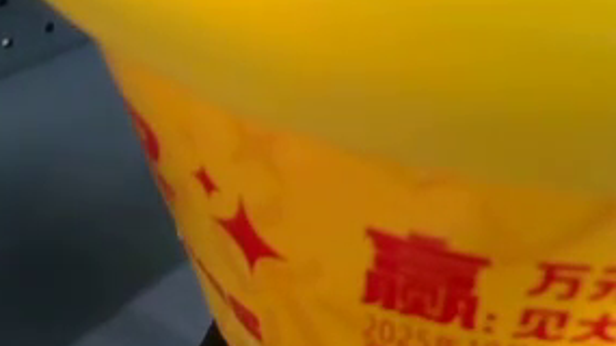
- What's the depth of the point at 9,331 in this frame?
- 27.8 cm.
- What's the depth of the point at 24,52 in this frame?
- 38.4 cm.
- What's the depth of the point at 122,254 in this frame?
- 31.6 cm.
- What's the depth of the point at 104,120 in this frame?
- 37.6 cm.
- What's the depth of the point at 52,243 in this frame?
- 31.3 cm.
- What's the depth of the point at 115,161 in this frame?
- 35.7 cm.
